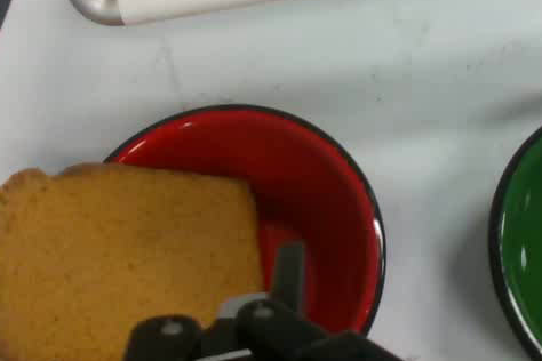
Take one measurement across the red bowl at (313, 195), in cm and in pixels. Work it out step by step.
Actual size ≈ 13.2 cm
Opposite edges: (176, 115), (382, 279)
Apparent size = sqrt((382 - 176)^2 + (279 - 115)^2) = 263 px
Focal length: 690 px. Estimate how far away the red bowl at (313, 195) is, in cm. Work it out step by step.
Distance from the camera = focal length * actual size / apparent size = 690 * 13.2 / 263 = 34.6 cm
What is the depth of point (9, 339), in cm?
28.7
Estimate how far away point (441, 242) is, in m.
0.370
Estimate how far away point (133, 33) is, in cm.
44.0
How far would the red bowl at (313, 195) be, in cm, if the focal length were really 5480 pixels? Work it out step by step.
Distance from the camera = focal length * actual size / apparent size = 5480 * 13.2 / 263 = 275.0 cm
